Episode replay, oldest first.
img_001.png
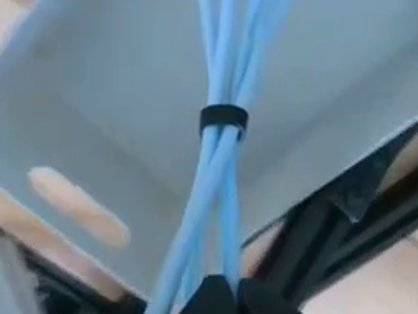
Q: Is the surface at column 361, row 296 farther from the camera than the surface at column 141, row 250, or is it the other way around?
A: the surface at column 361, row 296
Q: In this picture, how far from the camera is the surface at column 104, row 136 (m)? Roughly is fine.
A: 0.30 m
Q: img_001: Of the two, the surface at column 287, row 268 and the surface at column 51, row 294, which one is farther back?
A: the surface at column 51, row 294
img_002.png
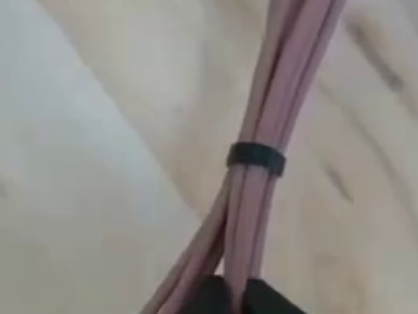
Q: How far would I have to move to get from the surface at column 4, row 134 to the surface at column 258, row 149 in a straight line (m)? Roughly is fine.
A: 0.10 m
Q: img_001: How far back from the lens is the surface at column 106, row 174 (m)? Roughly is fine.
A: 0.29 m
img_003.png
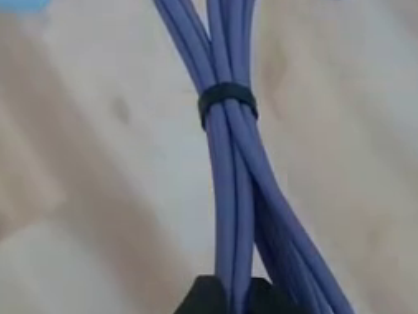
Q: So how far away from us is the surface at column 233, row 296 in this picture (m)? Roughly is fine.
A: 0.10 m
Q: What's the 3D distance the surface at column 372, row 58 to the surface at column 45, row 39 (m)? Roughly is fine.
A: 0.21 m
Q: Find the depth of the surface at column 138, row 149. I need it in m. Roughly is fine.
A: 0.32 m
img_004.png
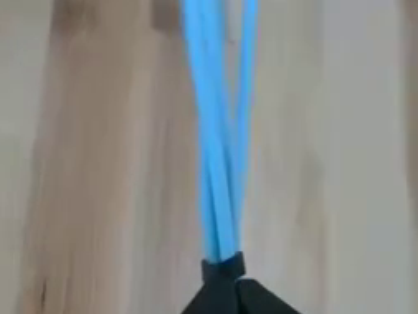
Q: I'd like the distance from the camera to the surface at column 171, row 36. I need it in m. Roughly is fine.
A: 0.25 m
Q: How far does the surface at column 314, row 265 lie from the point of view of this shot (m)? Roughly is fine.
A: 0.24 m
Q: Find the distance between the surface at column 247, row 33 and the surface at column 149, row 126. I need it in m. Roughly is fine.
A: 0.07 m
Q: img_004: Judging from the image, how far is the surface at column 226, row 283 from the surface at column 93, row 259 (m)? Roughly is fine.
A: 0.12 m
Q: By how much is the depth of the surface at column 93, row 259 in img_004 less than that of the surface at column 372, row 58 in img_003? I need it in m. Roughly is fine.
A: 0.14 m
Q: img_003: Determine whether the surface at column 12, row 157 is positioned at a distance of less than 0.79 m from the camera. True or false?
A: true
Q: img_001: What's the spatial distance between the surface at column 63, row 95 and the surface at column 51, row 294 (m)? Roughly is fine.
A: 0.14 m
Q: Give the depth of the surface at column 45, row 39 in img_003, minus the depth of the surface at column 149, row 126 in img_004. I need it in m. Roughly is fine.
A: 0.10 m
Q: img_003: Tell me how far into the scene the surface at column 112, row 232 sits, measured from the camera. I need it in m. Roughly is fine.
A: 0.31 m
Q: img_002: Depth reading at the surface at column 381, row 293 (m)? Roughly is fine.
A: 0.19 m
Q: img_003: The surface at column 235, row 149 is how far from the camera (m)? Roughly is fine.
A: 0.12 m
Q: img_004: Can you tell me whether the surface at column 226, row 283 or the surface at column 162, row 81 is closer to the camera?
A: the surface at column 226, row 283
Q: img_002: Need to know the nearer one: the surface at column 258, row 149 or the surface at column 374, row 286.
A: the surface at column 258, row 149
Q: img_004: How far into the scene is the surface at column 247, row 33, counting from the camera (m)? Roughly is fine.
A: 0.26 m
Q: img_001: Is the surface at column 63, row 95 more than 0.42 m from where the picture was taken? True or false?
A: false
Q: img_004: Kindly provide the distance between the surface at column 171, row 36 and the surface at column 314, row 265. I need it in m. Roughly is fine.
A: 0.12 m
